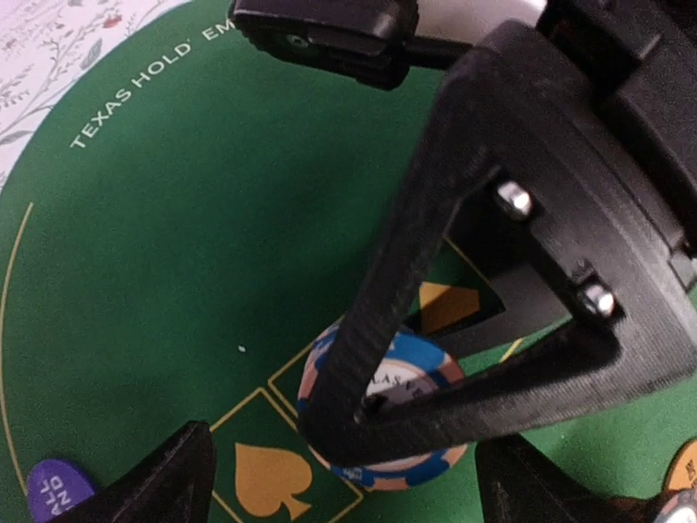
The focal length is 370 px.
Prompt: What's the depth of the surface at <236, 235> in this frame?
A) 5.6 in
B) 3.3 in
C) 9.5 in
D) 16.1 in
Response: A

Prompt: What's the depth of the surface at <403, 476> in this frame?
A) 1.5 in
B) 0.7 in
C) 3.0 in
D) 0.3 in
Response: C

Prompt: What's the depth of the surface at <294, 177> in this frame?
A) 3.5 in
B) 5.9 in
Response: B

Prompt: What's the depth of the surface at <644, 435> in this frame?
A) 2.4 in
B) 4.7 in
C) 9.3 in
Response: B

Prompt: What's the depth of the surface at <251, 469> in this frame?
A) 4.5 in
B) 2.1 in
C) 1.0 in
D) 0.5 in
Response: A

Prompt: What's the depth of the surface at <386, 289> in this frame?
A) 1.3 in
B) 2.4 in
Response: B

